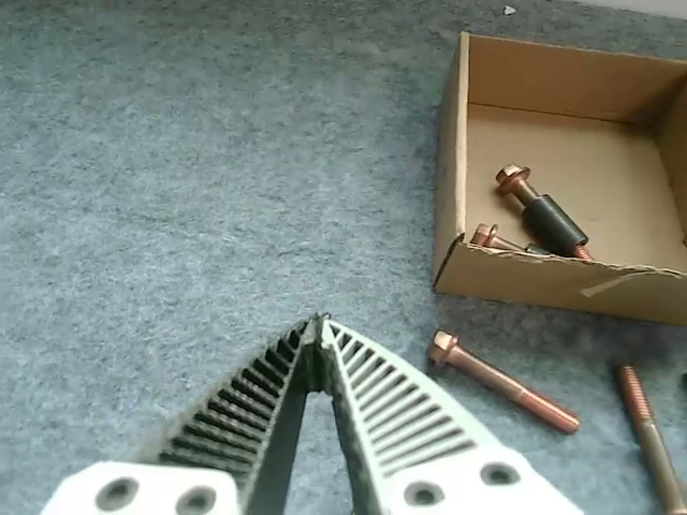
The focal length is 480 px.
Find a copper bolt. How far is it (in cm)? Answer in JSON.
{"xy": [444, 349], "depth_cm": 22.4}
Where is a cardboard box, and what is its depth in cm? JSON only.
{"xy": [595, 120], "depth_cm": 33.0}
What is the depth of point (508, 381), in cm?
22.4
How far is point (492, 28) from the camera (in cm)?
38.6
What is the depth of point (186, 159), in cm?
29.9
